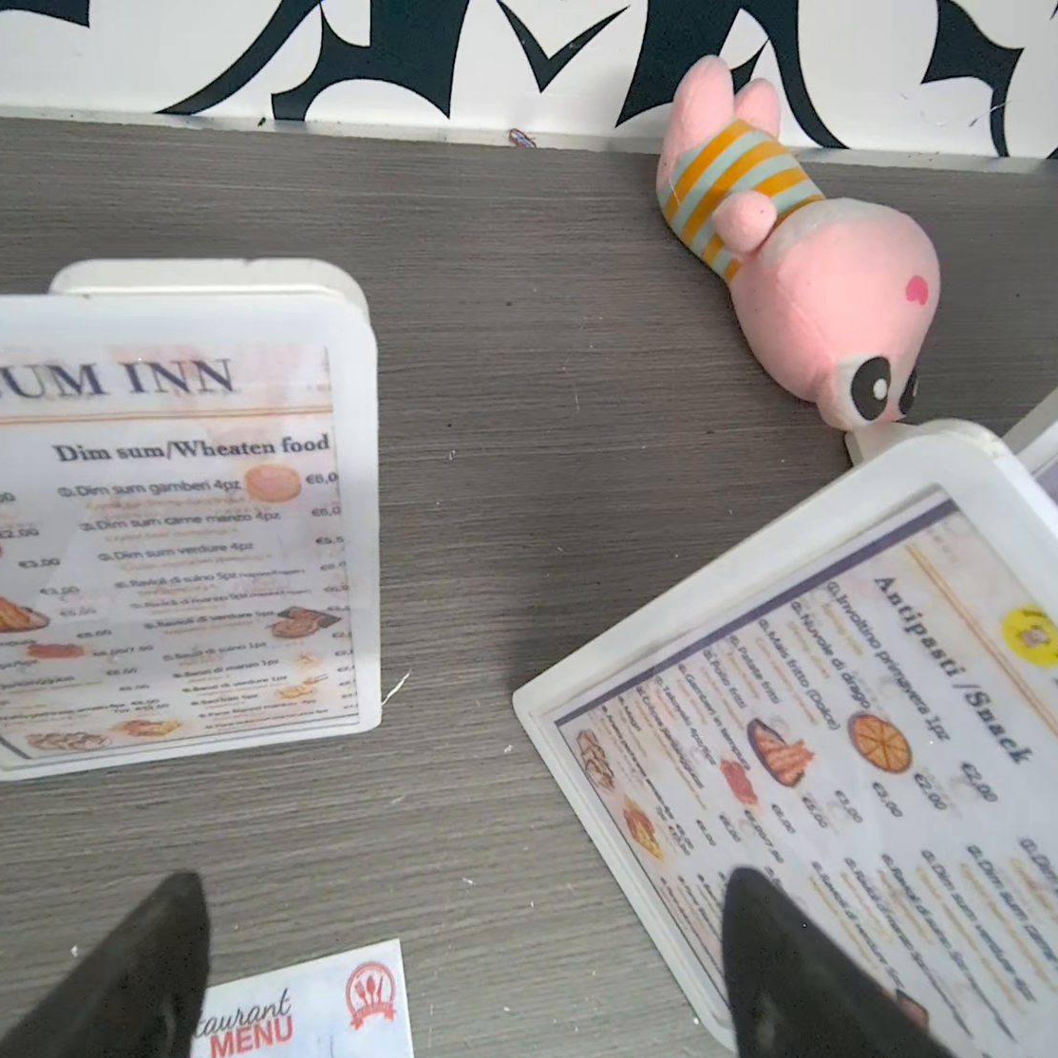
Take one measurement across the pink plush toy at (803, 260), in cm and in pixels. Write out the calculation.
Actual size: about 18.5 cm
Endpoints: (667, 131), (913, 365)
Size in pixels = sqrt((913 - 667)^2 + (365 - 131)^2) = 340 px
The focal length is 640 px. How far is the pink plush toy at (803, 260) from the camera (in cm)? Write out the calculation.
Distance from the camera = focal length * actual size / size in pixels = 640 * 18.5 / 340 = 34.8 cm
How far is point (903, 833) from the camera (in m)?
0.175
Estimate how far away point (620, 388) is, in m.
0.378
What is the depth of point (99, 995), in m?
0.070
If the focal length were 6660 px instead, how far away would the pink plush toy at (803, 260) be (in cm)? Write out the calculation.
Distance from the camera = focal length * actual size / size in pixels = 6660 * 18.5 / 340 = 362.4 cm
